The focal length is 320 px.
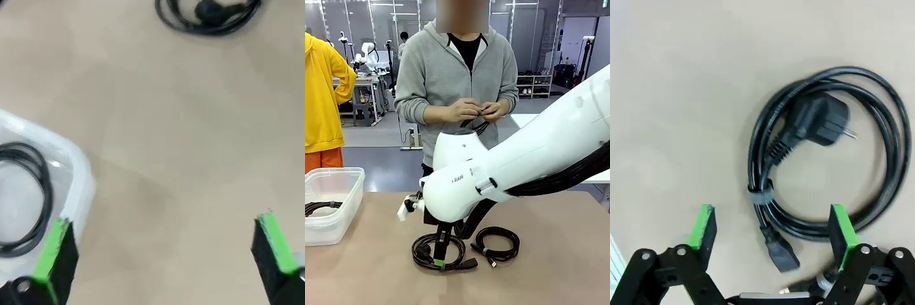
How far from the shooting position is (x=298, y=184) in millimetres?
372

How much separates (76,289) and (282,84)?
383mm

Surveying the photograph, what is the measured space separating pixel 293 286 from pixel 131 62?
388 mm

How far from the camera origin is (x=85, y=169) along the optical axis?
300 mm

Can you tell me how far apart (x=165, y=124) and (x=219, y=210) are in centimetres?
12.7

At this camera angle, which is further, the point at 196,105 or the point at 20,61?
the point at 20,61

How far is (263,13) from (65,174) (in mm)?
362

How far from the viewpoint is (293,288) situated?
88mm

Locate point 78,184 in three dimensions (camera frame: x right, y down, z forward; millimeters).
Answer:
(-69, 29, 293)

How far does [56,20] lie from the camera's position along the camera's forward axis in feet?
1.52

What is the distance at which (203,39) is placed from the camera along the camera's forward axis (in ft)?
1.40

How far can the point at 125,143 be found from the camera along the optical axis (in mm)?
409

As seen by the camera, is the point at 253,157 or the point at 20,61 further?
the point at 20,61

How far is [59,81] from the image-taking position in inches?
17.31

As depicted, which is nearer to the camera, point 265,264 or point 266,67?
point 265,264

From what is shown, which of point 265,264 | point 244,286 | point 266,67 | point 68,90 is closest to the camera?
point 265,264

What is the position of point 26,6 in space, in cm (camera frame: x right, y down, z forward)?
(-21.9, -24.7, 47.9)

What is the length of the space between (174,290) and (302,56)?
357mm

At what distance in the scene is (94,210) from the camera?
0.40m

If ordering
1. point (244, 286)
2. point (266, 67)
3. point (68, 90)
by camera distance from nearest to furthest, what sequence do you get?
point (244, 286)
point (266, 67)
point (68, 90)

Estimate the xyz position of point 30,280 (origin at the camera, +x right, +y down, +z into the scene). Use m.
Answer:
(-0.041, 0.043, 0.097)

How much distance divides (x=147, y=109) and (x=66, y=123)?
11.3 centimetres

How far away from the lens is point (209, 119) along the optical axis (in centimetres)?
40.2
